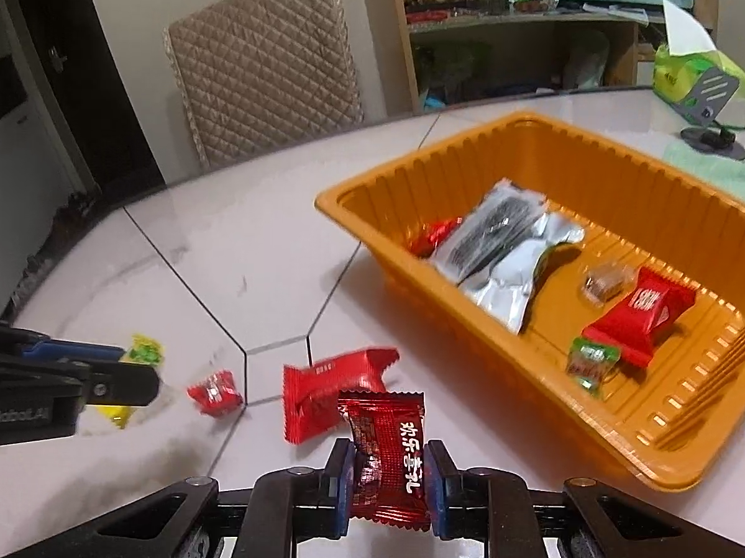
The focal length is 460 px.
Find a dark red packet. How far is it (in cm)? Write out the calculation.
Location: (388, 432)
Endpoints: (380, 393), (386, 524)
Size in the image = √((386 - 380)² + (524 - 393)²) = 131 px
Actual size ≈ 4.1 cm
Depth = focal length × actual size / size in the image = 460 × 4.1 / 131 = 14.4 cm
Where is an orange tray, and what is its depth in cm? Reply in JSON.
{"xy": [663, 419], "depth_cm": 21.7}
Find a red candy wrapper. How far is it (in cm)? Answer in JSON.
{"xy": [632, 326], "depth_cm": 23.5}
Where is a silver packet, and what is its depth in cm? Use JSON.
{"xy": [501, 287], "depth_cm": 28.4}
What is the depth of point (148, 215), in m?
0.496
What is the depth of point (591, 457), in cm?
21.7
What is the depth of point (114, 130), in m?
2.347
